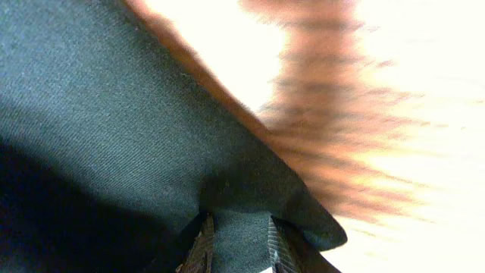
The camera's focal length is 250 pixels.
Q: How far left or right should I steer the arm to line up with the denim? (in cm) Answer in JSON. Use signs: + is left.
A: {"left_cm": 4.1}
Q: Determine, in the wrist camera frame, whether the TCP must shift up or down to point straight at the denim. Answer in JSON.
A: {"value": "up"}
Q: what depth is the denim at
(in cm) Answer in JSON.
A: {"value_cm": 9.1}
